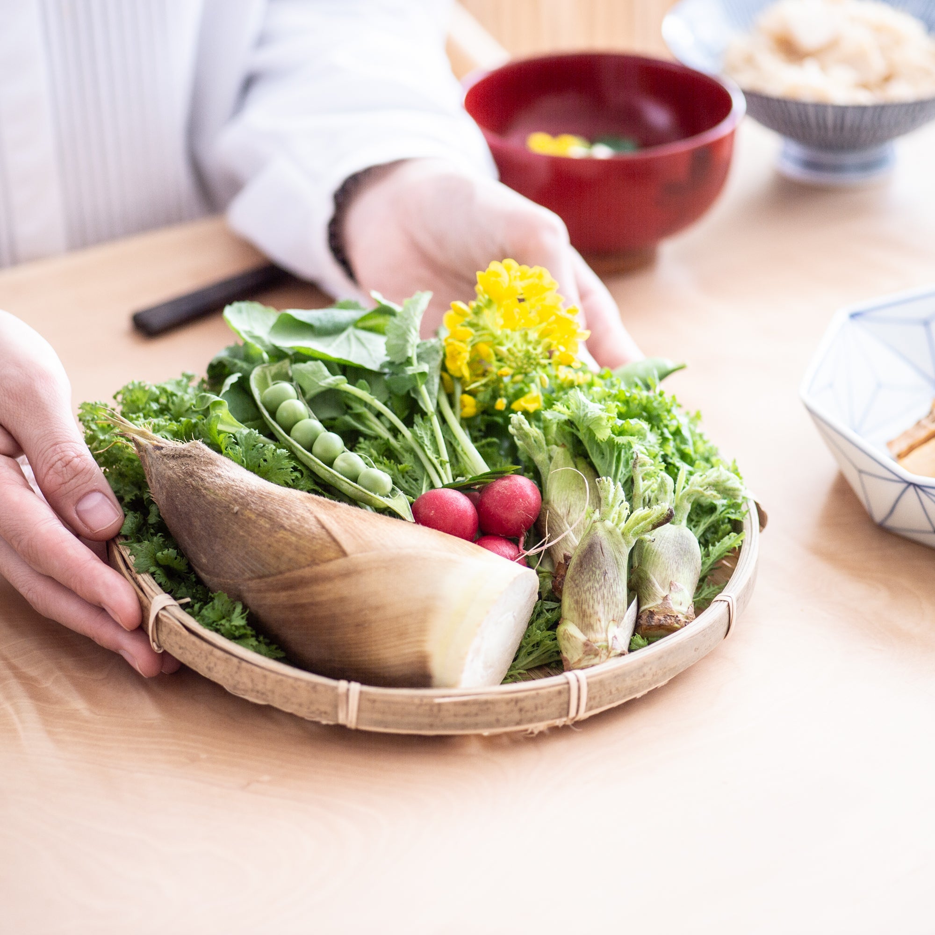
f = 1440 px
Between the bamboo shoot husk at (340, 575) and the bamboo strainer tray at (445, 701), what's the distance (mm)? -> Best guess: 57 mm.
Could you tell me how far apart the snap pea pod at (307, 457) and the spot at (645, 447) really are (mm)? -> About 133 mm apart.
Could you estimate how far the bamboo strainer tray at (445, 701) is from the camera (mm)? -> It's 480 mm away.
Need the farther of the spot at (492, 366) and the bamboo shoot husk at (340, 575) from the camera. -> It's the spot at (492, 366).
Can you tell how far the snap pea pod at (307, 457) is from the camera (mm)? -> I'd estimate 562 mm.
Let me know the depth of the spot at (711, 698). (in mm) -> About 533 mm from the camera.
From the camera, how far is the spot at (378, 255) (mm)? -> 758 mm from the camera.
